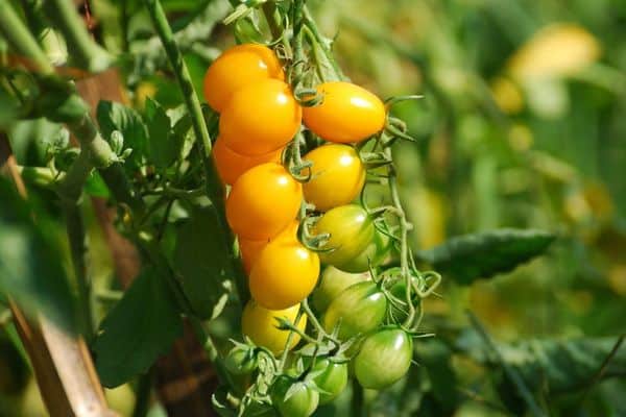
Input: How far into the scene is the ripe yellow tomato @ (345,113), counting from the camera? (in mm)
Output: 546 millimeters.
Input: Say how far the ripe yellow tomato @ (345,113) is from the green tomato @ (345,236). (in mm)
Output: 44 millimeters.
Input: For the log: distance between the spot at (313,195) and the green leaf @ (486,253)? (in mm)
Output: 167 millimeters.
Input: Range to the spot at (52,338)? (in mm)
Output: 563 millimeters.
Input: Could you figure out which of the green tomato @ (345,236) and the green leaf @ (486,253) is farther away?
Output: The green leaf.
